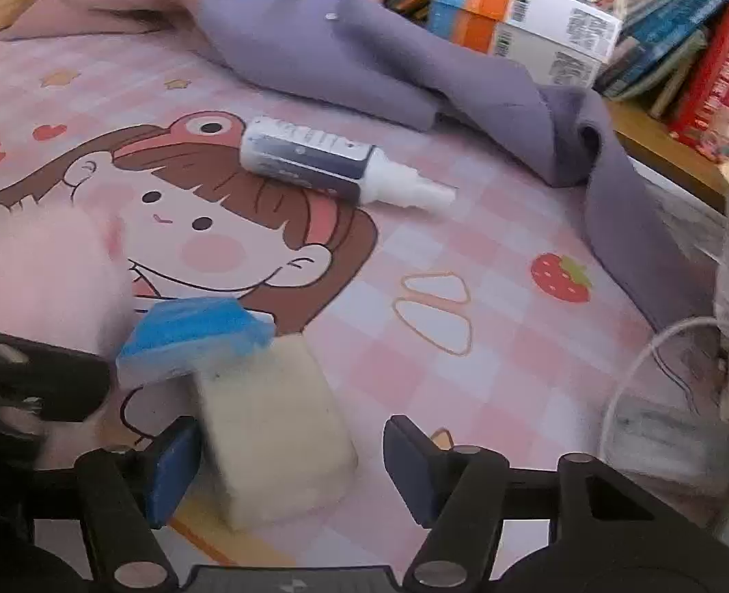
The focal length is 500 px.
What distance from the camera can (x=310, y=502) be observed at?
14.4 centimetres

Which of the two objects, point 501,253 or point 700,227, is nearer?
point 501,253

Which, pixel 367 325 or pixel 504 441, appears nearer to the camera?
pixel 504 441

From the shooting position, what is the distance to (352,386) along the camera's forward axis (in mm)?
193

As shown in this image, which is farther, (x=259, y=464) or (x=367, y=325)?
(x=367, y=325)

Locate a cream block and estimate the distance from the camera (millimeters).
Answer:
[272,425], 142 millimeters

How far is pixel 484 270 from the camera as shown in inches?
10.02

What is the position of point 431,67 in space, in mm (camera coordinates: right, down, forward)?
(50, -155, 323)

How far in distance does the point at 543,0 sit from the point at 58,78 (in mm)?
392

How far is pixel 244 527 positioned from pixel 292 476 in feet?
0.09

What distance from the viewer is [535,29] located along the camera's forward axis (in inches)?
13.48

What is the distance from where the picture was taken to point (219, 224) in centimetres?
24.2

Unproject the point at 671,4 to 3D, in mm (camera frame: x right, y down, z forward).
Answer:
(266, -237, 315)

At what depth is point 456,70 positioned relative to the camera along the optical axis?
0.32 metres

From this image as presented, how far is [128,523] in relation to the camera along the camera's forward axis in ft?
0.21

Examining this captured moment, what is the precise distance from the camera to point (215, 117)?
12.50 inches

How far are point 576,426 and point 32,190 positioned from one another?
0.983 ft

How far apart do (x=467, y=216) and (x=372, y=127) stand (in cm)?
10.2

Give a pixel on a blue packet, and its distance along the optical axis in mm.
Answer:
[190,339], 140 mm
